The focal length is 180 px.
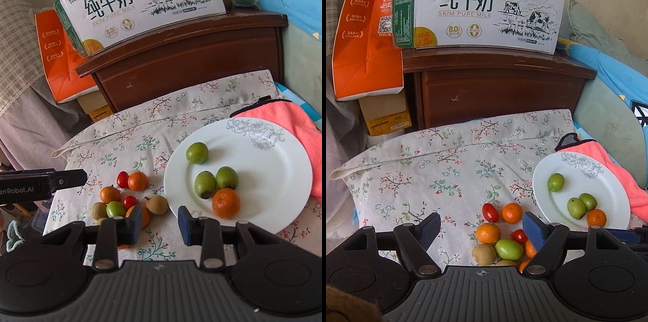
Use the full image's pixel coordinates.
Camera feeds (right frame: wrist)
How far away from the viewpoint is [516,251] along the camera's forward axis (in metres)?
0.200

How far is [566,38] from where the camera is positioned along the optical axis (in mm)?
609

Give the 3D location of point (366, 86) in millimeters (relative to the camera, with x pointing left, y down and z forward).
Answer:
(259, -166, 314)

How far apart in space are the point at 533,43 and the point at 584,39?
398mm

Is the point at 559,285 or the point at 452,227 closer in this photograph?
the point at 559,285

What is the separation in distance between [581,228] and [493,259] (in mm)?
144

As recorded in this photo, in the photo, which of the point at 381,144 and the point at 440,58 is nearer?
the point at 440,58

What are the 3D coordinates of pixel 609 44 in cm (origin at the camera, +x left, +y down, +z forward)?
(-61.1, -58.9, 63.3)

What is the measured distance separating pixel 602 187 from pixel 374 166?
433 millimetres

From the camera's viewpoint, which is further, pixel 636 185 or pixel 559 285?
pixel 636 185

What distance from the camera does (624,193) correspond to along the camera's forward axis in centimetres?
28.9

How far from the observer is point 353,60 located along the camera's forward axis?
0.276 m

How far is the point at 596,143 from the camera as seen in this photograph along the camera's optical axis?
385 millimetres

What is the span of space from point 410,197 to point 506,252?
0.527 ft

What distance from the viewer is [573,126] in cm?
47.8

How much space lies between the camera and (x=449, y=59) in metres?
0.273

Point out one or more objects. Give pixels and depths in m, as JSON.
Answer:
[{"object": "floral cloth", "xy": [438, 178], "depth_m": 0.296}, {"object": "orange", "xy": [512, 212], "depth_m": 0.240}, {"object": "cherry tomato", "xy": [490, 212], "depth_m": 0.243}, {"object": "wooden cabinet", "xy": [502, 94], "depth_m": 0.382}]

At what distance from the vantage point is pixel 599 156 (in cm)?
35.4
